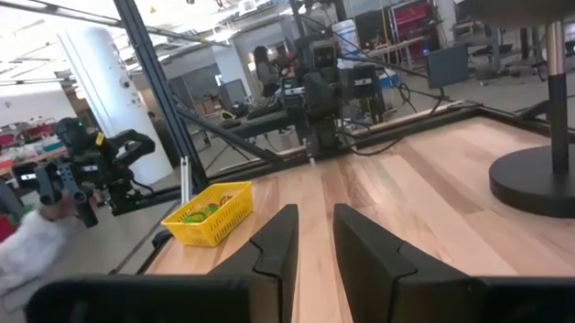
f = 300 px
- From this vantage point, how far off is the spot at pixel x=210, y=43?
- Roughly 457.3 centimeters
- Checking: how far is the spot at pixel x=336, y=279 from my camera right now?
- Roughly 34.9 centimeters
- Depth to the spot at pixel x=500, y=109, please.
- Roughly 65.5 centimeters
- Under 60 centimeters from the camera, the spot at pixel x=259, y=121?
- No
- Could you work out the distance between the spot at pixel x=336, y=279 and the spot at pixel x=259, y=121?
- Roughly 99.1 centimeters
